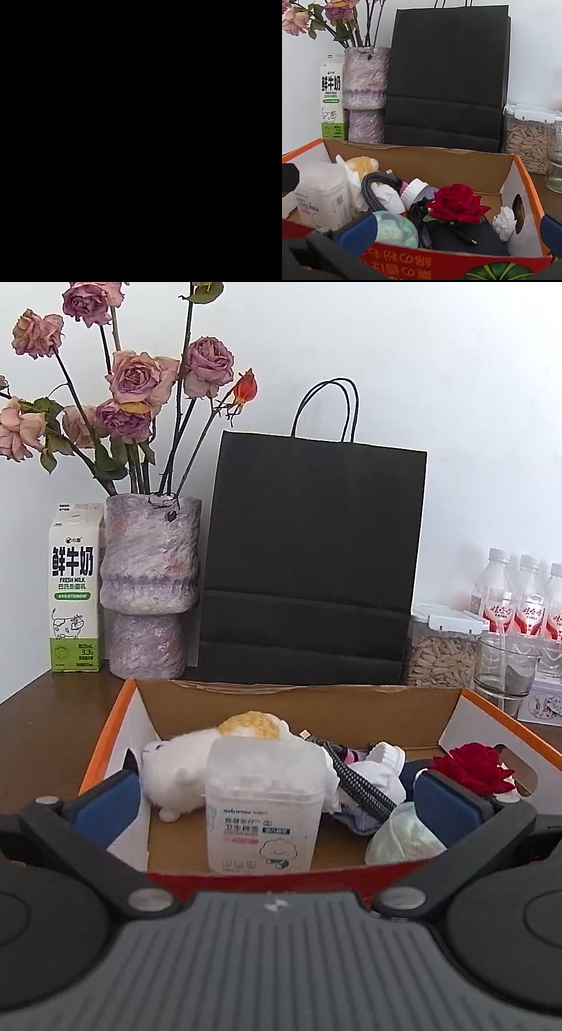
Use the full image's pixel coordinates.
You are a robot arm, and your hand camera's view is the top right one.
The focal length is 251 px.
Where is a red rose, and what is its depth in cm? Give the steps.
Position in the image: (457, 204)
Opposite edges: (433, 201), (485, 205)
Span in the image = √((485 - 433)² + (205 - 201)²) = 52 px
Real span ≈ 5.2 cm
Distance = focal length · real span / span in the image = 251 · 5.2 / 52 = 25.1 cm
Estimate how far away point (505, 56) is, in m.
0.45
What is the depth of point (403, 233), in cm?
20.8
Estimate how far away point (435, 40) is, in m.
0.47
